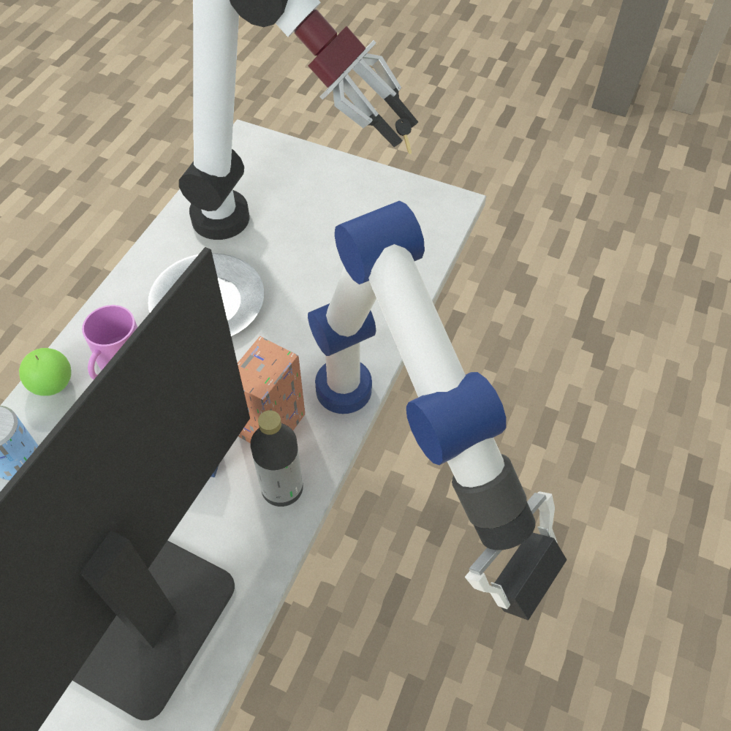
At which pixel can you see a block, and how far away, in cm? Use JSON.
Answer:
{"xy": [531, 574], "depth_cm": 86.6}

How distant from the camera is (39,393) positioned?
126.7cm

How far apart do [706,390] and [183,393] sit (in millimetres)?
1898

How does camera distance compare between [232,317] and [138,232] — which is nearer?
[232,317]

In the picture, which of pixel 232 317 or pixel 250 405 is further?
pixel 232 317

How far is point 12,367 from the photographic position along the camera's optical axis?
2384 mm

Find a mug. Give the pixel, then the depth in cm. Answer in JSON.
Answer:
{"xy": [107, 332], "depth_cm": 134.4}

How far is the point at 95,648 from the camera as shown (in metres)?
1.065

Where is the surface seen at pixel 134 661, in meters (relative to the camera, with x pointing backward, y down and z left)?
(-1.056, 0.400, 0.312)

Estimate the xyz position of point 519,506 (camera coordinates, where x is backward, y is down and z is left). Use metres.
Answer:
(-0.826, 0.149, -0.163)

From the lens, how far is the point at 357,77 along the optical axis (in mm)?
3190

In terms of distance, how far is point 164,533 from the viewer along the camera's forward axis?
101.8 cm

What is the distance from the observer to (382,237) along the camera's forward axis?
0.849 meters

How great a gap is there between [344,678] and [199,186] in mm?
1205

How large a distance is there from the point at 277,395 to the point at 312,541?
0.230 metres

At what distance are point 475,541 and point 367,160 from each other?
3.422 feet

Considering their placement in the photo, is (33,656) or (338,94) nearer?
(33,656)

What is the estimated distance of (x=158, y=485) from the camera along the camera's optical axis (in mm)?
948

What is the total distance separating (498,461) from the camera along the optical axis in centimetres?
81.6
